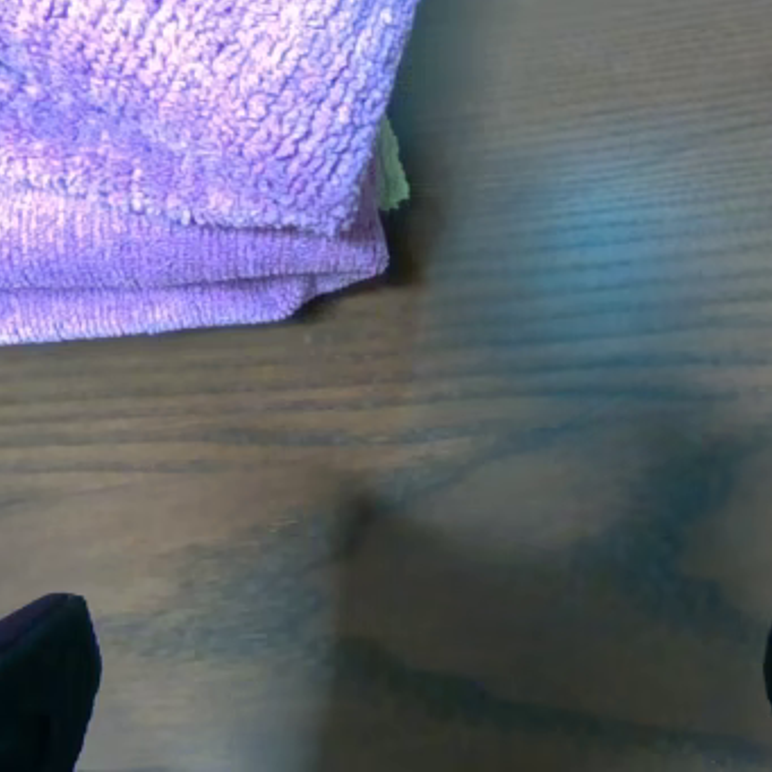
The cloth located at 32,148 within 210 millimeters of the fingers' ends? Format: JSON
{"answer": true}
